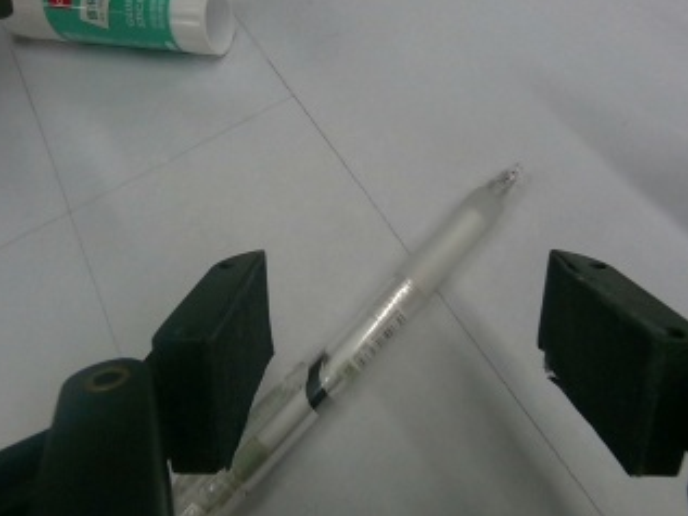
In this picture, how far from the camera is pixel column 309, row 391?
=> ~5 inches
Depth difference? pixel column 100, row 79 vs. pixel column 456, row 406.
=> ~3 inches
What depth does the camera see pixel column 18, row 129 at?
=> ~8 inches
